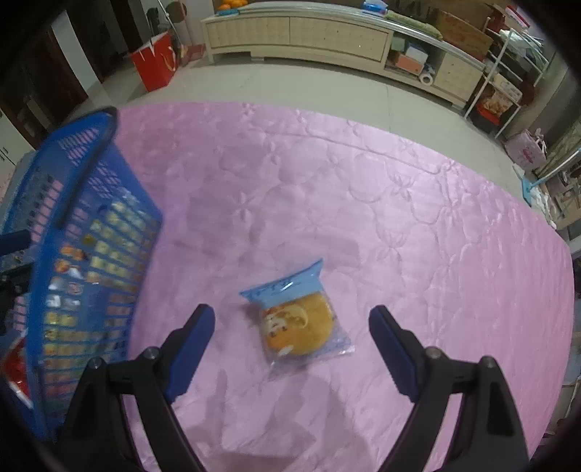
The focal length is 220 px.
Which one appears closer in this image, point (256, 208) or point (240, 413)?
point (240, 413)

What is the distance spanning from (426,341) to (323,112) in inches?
38.25

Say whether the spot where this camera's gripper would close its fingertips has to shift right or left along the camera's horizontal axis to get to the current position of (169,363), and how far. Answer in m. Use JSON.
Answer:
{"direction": "left", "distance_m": 0.045}

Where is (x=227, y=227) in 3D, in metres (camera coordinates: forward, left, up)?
(0.197, 0.059, 0.018)

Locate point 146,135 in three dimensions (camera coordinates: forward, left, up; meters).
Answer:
(0.247, 0.213, 0.163)

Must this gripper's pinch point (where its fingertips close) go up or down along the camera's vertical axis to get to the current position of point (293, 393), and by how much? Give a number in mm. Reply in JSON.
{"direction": "down", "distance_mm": 82}

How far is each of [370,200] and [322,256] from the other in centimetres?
7.6

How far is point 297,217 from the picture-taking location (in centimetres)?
19.9

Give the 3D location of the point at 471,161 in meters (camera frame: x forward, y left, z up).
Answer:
(0.788, -0.912, 0.430)

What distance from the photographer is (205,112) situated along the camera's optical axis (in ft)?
0.83

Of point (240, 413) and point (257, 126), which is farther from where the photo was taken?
point (257, 126)

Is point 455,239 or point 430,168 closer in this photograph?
point 455,239

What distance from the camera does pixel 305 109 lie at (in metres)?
0.86

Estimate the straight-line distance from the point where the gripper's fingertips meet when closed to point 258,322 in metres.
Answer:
0.06

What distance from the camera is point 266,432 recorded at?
138mm

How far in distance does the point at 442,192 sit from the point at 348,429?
0.862 feet

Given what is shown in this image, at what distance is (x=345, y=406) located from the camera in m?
0.14

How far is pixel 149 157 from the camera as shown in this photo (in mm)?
231

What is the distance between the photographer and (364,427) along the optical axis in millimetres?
137

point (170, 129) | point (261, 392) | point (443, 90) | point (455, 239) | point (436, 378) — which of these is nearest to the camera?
point (436, 378)

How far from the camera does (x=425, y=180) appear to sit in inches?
8.39

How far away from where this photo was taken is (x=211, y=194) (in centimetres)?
20.9

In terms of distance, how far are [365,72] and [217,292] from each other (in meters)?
1.44

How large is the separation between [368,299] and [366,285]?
0.01 m

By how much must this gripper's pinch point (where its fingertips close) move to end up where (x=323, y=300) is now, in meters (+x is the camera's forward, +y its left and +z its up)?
(0.028, -0.022, -0.003)

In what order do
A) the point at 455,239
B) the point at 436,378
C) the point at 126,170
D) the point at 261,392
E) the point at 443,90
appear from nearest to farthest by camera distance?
the point at 436,378
the point at 126,170
the point at 261,392
the point at 455,239
the point at 443,90

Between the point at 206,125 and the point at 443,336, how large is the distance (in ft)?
1.19
